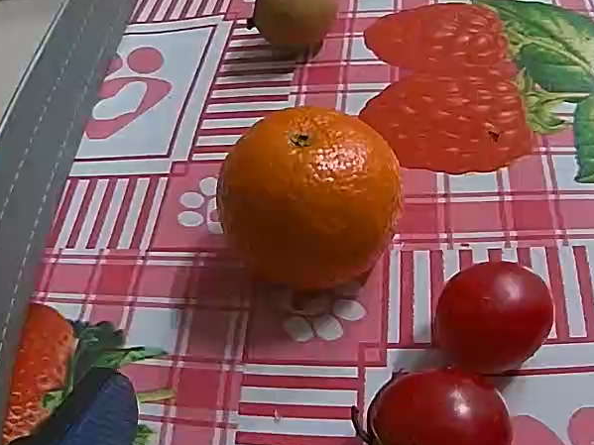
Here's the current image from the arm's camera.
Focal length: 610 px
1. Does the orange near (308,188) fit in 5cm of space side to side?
yes
